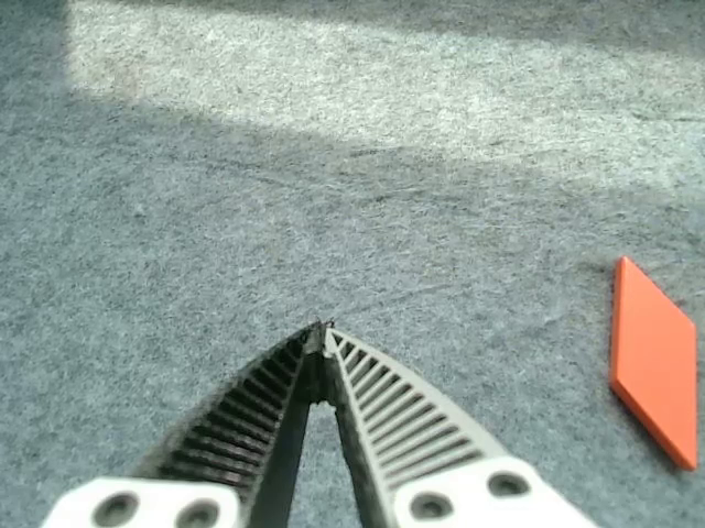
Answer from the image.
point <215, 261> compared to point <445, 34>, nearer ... point <215, 261>
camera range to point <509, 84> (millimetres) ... 235
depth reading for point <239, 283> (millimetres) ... 206
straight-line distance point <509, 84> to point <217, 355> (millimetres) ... 179
